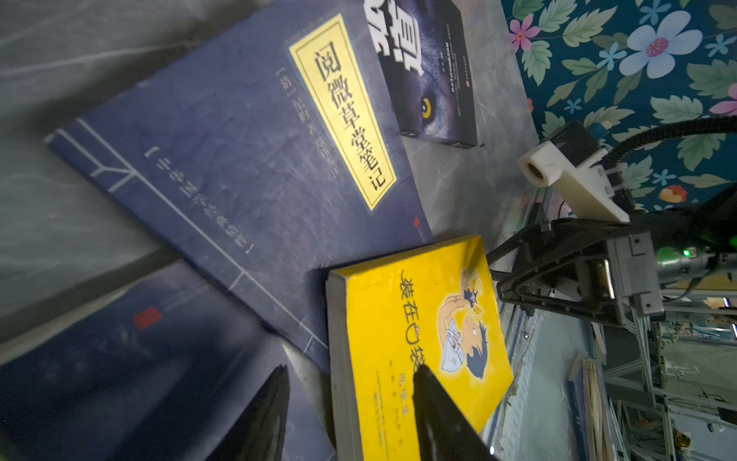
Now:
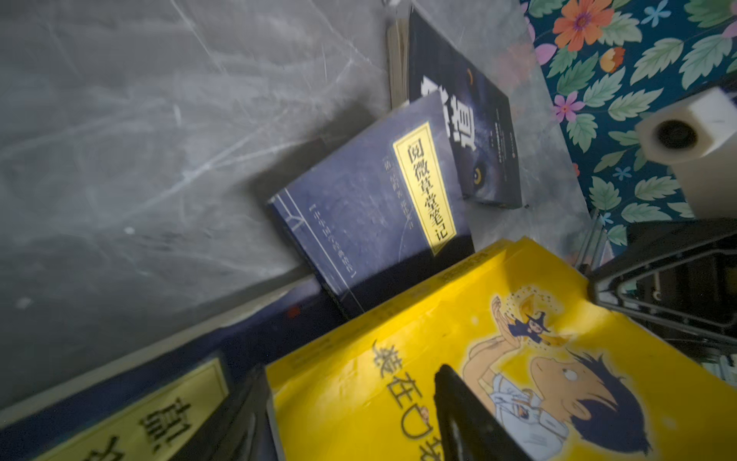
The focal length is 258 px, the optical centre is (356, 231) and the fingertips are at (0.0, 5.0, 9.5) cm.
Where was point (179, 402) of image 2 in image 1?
out of view
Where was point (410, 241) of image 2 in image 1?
[335, 194]
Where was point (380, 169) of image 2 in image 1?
[276, 90]
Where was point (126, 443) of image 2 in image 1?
out of view
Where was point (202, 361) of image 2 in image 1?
out of view
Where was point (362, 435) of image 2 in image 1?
out of view
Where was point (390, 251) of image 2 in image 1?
[306, 210]
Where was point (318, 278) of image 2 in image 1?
[188, 262]
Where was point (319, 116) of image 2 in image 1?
[177, 10]
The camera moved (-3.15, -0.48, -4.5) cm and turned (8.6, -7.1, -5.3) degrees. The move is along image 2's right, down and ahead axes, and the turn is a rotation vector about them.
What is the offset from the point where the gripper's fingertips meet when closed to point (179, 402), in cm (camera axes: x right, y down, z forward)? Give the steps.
In image 1: out of view, so can't triangulate
Depth ~ 10.5 cm
Right of the camera ~ -7.2 cm
Down from the camera ~ 6.5 cm
Offset = (right, down, depth) - fingertips = (-7.2, 6.5, 10.5) - (0.0, 5.0, 9.5) = (-7.2, 1.5, 1.0) cm
Would the fingertips close on that exact spot? no
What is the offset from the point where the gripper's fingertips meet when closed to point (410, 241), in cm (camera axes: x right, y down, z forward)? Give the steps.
In image 1: (335, 194)
Lens distortion: small
With the camera's turn undone = (335, 194) rotated by (-8.6, 7.1, 5.3) degrees = (369, 233)
Disparity in x = 369 - 410 = -41 px
Pixels from centre = 369 - 356 = 13 px
Depth = (focal length * move right - pixels from centre * move ahead) / disparity = (258 * (-3.15) - 13 * (-4.5)) / (-41) = (-812.7 - (-58.5)) / (-41) = -754.2 / (-41) = 18.4 cm
Right of the camera = (x - centre x) * depth / focal length = (410 - 356) * 18.4 / 258 = 3.9 cm
Down from the camera = (y - centre y) * depth / focal length = (241 - 231) * 18.4 / 258 = 0.7 cm
Offset = (right, down, depth) - fingertips = (3.9, 0.7, 18.4) - (0.0, 5.0, 9.5) = (3.9, -4.3, 8.9) cm
Would the fingertips close on that exact spot? no
